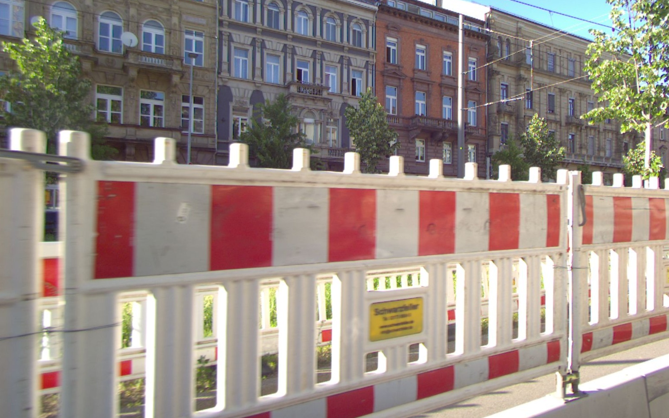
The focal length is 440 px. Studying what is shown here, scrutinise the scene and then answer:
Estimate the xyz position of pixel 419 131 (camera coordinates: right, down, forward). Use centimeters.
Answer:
(702, -617, 3598)

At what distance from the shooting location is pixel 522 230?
2.11 metres

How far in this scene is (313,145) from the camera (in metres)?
26.0

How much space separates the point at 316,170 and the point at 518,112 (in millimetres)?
22076

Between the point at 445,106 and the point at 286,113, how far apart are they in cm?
1525

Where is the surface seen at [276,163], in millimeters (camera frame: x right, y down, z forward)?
(-3219, -2453, 24605)

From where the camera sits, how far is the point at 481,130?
129 feet

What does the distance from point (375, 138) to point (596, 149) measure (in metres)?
42.1

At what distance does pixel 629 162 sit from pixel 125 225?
93.9 ft

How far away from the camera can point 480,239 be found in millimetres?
1979

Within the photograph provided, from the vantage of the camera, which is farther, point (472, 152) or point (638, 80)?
point (472, 152)

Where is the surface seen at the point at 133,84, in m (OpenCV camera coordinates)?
(-11.72, -7.04, 26.21)

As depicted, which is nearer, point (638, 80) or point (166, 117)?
point (638, 80)

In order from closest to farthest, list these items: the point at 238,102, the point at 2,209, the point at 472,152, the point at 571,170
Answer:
the point at 2,209, the point at 238,102, the point at 472,152, the point at 571,170

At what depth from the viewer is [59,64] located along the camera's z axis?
1182 centimetres

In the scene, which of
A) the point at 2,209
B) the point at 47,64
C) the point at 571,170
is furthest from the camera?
the point at 571,170

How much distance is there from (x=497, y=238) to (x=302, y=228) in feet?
73.0

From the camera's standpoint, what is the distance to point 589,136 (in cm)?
4737

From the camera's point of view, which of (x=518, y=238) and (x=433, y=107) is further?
(x=433, y=107)

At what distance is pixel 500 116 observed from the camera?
133 ft

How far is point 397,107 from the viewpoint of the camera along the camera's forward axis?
34.9 metres

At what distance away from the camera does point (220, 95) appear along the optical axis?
93.5 ft

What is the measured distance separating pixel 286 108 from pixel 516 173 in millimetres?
18351
